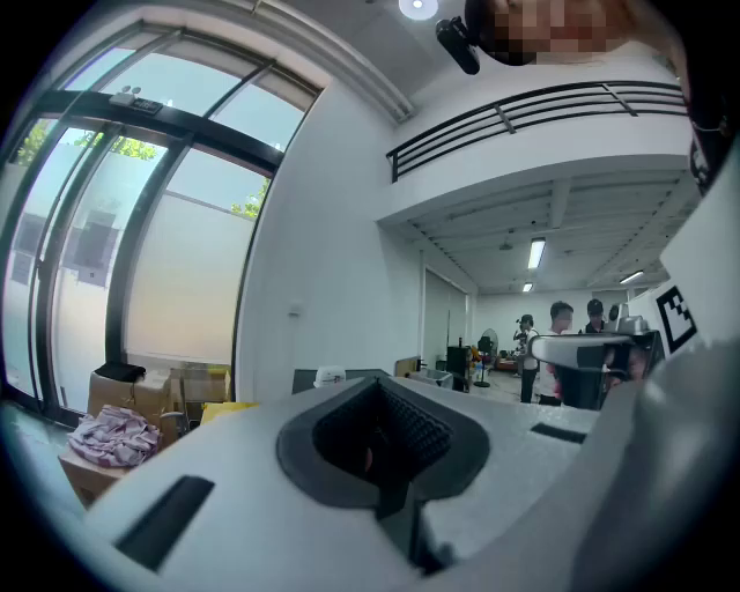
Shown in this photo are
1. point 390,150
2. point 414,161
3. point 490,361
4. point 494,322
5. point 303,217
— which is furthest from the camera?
point 494,322

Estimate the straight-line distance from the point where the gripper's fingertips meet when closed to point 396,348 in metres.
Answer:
2.098

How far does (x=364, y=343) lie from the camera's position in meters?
1.716

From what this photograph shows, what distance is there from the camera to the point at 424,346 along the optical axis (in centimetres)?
293.3

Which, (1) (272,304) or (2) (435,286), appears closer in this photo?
(1) (272,304)

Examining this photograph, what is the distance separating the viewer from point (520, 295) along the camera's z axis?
4.272 metres

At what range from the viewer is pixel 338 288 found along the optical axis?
153.3cm

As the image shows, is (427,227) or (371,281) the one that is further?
(427,227)

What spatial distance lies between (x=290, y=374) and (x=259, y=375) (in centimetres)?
23.1

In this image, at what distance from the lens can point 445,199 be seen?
4.869ft

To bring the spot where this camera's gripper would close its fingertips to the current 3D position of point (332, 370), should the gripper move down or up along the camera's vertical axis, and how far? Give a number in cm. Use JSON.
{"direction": "down", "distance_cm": 32.4}

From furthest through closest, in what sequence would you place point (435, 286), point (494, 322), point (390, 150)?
point (494, 322)
point (435, 286)
point (390, 150)

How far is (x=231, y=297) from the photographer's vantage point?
1138mm

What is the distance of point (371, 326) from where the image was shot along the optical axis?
1.808 metres

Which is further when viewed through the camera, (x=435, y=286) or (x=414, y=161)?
(x=435, y=286)

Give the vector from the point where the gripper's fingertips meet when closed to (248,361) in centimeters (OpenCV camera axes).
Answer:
(-81.4, 39.0, 84.7)

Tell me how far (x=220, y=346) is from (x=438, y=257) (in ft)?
11.156

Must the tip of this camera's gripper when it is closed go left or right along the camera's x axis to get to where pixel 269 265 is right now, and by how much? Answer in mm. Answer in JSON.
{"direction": "left", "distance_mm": 723}

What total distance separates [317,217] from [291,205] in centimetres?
24.3

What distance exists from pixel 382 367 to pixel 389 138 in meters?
3.520

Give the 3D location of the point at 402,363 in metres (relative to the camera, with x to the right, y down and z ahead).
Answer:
(0.395, 0.886, 2.092)

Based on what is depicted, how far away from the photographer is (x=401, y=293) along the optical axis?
7.444 feet

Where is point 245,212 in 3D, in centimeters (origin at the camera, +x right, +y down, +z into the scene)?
(-107.7, -69.9, 122.1)

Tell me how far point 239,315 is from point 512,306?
613.1 centimetres

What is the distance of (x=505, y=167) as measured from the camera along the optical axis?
101.7cm

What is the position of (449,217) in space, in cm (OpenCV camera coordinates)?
(102.5, -100.3, 208.8)

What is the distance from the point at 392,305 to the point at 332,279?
89.0 cm
